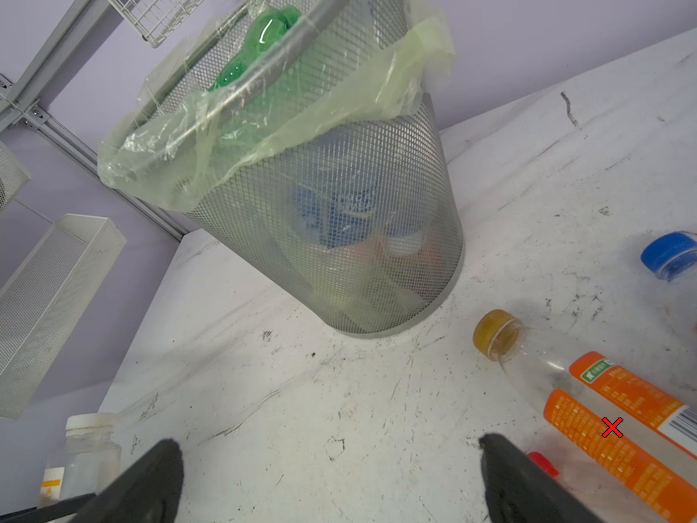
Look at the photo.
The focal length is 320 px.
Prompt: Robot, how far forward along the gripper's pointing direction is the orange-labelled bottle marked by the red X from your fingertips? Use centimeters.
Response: 6.4 cm

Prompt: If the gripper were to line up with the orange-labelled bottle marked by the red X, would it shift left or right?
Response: right

